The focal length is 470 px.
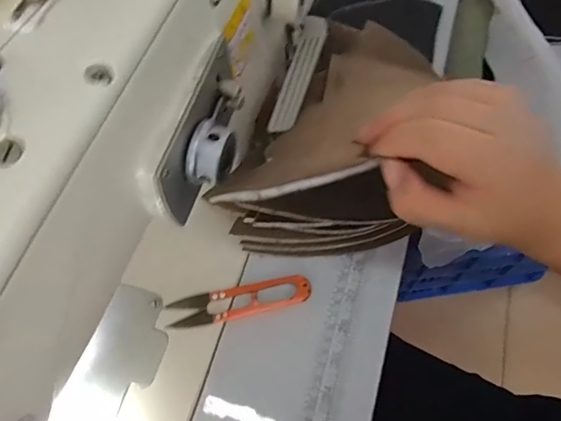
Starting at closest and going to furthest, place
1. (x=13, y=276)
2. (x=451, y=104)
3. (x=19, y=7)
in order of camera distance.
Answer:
(x=13, y=276) → (x=19, y=7) → (x=451, y=104)

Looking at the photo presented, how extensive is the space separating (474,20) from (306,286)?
365 mm

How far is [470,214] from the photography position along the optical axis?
0.247m

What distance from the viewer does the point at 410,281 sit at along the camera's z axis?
1.021 metres

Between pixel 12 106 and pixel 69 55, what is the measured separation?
0.101 feet

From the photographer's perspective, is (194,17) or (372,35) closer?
(194,17)

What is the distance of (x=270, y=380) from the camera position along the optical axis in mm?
355

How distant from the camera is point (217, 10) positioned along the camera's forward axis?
0.272 meters

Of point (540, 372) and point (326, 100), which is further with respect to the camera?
point (540, 372)

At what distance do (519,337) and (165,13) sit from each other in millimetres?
1138

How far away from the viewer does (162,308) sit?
0.379 m

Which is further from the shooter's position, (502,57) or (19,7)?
(502,57)

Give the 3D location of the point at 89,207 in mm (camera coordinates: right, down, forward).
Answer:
(-83, -1, 205)

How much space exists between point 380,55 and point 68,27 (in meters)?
0.284

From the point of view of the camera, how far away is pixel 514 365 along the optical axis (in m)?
1.114

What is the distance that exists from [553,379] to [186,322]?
102.0 centimetres

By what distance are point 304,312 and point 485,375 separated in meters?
0.962

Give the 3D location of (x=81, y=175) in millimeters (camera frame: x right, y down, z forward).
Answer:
(-81, -14, 192)

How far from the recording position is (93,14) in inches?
7.99

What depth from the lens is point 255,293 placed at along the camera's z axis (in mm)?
379

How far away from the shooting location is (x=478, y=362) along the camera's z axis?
3.772 ft

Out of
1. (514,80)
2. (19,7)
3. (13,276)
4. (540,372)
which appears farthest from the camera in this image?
(540,372)

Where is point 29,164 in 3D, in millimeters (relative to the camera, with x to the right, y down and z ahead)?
(-94, -17, 178)
